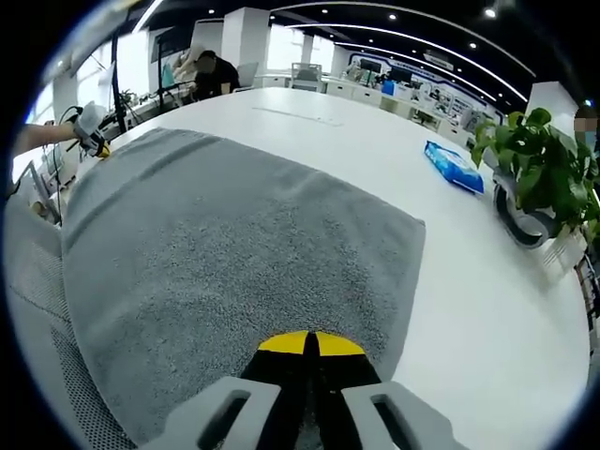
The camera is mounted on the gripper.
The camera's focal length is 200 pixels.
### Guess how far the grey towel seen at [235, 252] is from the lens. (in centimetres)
15.3

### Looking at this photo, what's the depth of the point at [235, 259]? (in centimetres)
14.9

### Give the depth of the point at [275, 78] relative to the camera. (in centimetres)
232.3

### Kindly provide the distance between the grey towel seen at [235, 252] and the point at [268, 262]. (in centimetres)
2.9

